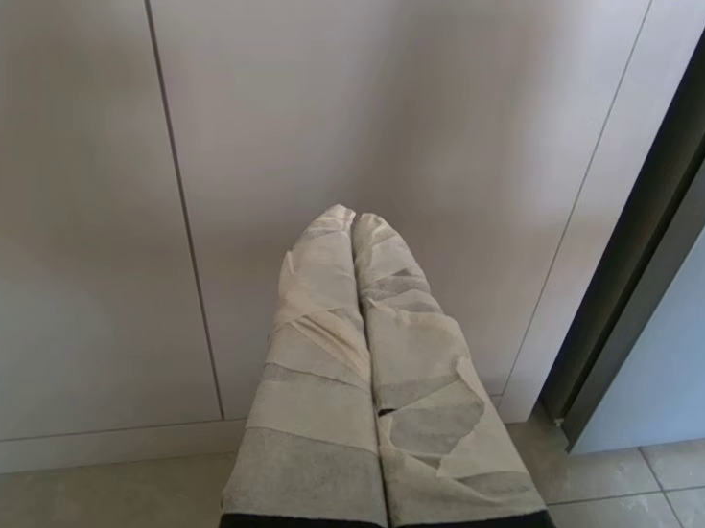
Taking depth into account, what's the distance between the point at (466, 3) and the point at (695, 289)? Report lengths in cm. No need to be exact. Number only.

47

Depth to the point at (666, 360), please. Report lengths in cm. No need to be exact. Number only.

92

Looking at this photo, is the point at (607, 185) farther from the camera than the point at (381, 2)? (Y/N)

Y

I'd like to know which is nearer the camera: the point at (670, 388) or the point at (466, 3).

point at (466, 3)

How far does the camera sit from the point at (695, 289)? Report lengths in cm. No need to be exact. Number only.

81

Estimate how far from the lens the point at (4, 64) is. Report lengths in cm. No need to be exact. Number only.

54

